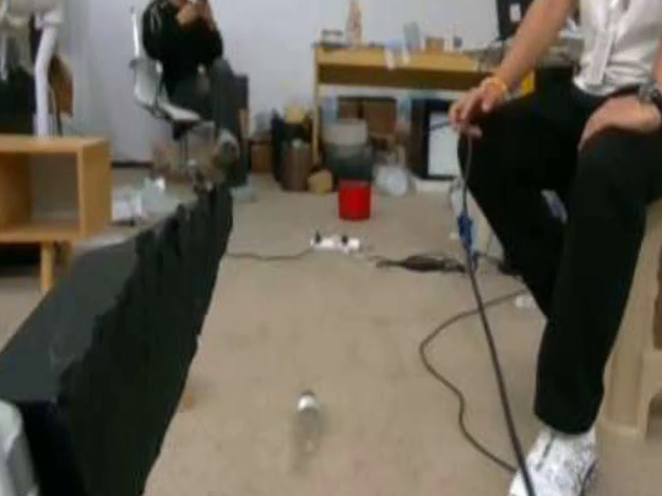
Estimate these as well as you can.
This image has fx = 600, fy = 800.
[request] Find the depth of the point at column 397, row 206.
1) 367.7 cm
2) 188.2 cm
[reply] 1) 367.7 cm
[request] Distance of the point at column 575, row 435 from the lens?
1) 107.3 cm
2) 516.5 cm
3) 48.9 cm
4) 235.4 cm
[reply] 1) 107.3 cm
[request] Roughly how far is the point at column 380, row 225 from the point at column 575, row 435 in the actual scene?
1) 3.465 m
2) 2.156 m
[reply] 2) 2.156 m
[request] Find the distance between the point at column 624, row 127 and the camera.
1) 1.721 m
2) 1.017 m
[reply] 2) 1.017 m
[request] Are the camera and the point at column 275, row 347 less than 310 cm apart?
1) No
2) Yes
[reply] 2) Yes
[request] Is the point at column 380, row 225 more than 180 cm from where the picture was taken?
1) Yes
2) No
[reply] 1) Yes
